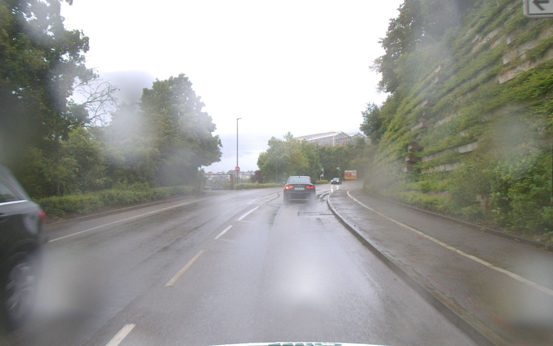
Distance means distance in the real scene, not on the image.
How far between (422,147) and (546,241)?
654 inches

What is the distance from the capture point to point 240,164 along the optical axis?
5637 cm

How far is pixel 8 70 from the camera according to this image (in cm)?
905

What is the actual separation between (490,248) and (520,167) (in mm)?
2072

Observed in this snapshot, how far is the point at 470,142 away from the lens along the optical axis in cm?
1690

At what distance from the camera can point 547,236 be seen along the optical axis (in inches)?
334

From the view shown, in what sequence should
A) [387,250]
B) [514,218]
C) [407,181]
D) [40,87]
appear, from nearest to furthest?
1. [387,250]
2. [514,218]
3. [40,87]
4. [407,181]

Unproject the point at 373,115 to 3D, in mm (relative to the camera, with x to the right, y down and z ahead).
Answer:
(11833, -6715, 59511)

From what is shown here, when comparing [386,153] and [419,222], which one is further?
[386,153]

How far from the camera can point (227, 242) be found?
10.1 metres

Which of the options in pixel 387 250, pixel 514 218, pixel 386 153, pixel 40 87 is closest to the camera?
pixel 387 250

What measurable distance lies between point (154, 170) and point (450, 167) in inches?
583

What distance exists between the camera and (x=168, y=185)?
91.9 ft

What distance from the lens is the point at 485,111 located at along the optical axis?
14.1 metres

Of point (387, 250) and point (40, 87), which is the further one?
point (40, 87)

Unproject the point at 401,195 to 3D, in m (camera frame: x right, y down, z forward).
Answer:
(5.10, 1.04, 19.65)

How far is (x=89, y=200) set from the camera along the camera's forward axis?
15.5 metres

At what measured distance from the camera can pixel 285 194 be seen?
80.3ft

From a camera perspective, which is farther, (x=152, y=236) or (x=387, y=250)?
(x=152, y=236)

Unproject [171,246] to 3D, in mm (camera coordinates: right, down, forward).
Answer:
(-2248, 1489, 9563)

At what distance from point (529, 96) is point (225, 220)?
8.97m

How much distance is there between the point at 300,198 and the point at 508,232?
1534cm

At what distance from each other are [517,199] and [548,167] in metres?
0.84
